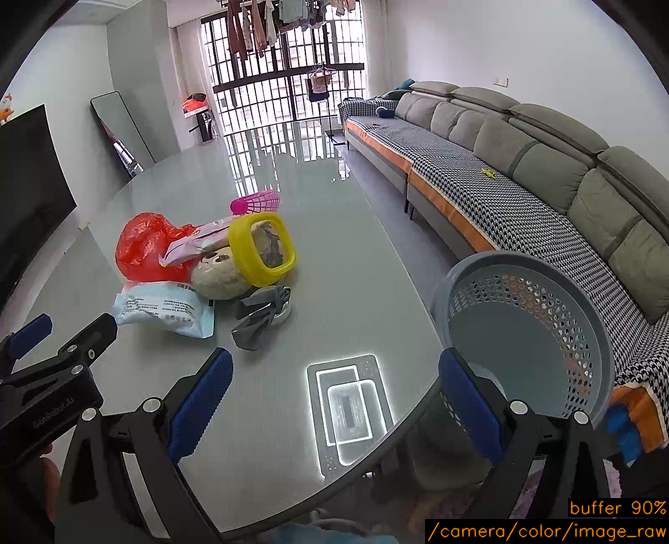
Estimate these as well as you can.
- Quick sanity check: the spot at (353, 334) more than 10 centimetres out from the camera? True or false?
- true
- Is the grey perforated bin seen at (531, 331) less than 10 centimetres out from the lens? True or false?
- false
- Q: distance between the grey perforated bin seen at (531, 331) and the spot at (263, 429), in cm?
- 40.1 centimetres
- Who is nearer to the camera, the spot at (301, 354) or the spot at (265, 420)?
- the spot at (265, 420)
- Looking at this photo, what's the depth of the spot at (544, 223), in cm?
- 79.3 centimetres
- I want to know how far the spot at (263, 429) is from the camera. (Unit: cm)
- 16.1 centimetres
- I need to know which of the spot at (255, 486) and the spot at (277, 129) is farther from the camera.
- the spot at (277, 129)
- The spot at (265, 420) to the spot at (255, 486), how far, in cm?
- 5.2 centimetres
